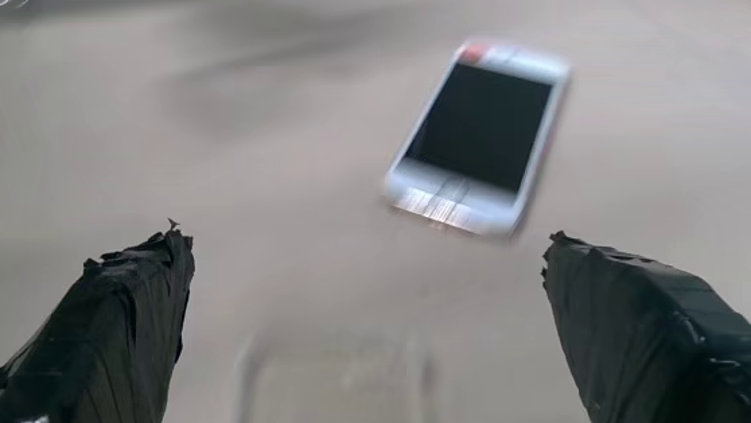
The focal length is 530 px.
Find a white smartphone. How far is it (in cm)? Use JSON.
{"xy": [462, 173], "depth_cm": 21.6}
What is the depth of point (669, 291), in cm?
6.9
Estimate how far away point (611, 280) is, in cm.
7.9
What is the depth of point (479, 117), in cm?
23.5
